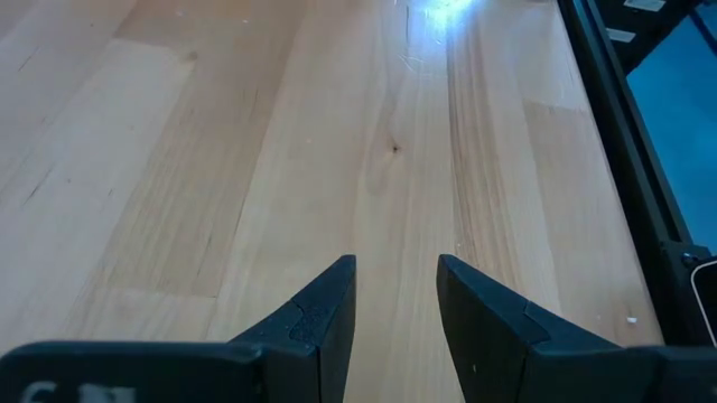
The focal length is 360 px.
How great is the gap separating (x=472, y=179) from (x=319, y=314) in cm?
13.7

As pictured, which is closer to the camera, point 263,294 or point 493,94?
point 263,294

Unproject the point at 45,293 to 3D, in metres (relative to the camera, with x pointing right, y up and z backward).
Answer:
(-0.114, -0.032, -0.129)

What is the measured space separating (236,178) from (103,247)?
5.8 cm

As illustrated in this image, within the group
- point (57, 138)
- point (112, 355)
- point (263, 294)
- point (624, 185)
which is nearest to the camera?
point (112, 355)

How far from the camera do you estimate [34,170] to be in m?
0.15

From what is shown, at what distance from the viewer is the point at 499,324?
0.07 m

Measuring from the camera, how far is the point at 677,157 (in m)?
1.47

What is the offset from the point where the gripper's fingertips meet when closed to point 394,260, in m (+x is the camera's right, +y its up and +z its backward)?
(0.004, -0.005, -0.047)

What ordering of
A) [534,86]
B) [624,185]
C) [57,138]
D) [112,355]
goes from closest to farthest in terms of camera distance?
1. [112,355]
2. [57,138]
3. [624,185]
4. [534,86]

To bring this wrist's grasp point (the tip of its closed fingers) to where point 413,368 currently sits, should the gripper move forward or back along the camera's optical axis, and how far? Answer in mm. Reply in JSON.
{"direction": "forward", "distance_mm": 26}

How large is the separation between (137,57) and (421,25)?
6.85 inches

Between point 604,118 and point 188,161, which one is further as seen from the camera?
point 604,118

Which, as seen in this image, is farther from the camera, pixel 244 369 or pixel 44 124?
pixel 44 124

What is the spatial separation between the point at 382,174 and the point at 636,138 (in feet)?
0.53

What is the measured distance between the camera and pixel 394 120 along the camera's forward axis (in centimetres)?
19.7

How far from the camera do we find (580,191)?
0.631 feet

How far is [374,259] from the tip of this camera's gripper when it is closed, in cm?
4.6

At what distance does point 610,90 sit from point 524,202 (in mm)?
118

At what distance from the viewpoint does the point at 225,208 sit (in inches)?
6.16

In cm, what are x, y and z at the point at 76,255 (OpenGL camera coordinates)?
(-10.9, -1.9, -13.7)

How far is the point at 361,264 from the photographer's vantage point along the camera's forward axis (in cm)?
15.3

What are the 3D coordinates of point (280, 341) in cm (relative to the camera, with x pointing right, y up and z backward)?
(-1.3, -2.2, -5.8)

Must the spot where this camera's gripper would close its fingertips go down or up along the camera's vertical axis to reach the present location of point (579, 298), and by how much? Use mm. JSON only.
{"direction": "down", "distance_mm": 23}

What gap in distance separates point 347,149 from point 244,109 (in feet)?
0.19

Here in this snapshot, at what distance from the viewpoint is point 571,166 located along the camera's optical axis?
0.658 feet

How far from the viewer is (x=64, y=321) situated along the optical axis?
4.96 inches
